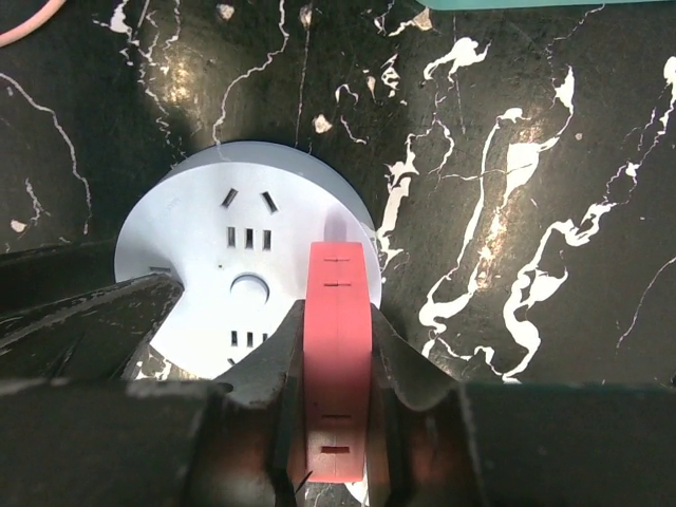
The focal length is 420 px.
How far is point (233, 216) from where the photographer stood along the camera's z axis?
141 mm

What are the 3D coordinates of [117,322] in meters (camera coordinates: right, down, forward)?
(-0.071, 0.020, 0.130)

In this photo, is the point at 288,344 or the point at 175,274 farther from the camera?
the point at 175,274

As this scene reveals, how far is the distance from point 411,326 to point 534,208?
0.077 meters

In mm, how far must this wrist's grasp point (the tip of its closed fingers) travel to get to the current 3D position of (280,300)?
23

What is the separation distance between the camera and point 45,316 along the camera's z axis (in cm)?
11.2

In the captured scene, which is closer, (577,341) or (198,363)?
(198,363)

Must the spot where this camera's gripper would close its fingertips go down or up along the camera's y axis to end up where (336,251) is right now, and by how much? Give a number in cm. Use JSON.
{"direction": "up", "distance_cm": 2.1}

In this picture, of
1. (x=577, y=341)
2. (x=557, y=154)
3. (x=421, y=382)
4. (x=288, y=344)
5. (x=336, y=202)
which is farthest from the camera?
(x=577, y=341)

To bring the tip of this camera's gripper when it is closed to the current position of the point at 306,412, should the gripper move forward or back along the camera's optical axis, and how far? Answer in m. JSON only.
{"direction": "back", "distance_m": 0.048}

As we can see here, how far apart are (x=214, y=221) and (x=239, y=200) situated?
0.040 feet

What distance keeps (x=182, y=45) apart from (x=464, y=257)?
0.138m

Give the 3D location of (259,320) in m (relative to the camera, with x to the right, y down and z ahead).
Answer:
(-0.032, 0.024, 0.160)

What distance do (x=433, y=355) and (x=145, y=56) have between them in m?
0.179

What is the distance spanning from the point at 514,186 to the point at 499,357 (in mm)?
91

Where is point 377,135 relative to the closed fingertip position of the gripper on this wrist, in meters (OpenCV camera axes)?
(0.015, -0.066, 0.009)

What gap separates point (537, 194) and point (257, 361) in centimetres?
13.6

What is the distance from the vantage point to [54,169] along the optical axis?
0.163 meters

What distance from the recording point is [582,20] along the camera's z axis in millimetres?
141

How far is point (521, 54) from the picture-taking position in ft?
0.477

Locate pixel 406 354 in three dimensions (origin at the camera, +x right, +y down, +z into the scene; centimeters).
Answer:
(1.5, 2.2, 9.5)

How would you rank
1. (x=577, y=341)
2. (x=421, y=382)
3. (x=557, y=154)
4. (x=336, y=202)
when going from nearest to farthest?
(x=421, y=382) → (x=336, y=202) → (x=557, y=154) → (x=577, y=341)

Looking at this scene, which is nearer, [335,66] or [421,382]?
[421,382]

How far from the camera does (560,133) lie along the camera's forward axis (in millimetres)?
158

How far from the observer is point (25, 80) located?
148 millimetres

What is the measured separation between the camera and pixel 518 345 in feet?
0.681

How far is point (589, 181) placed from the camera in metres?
0.168
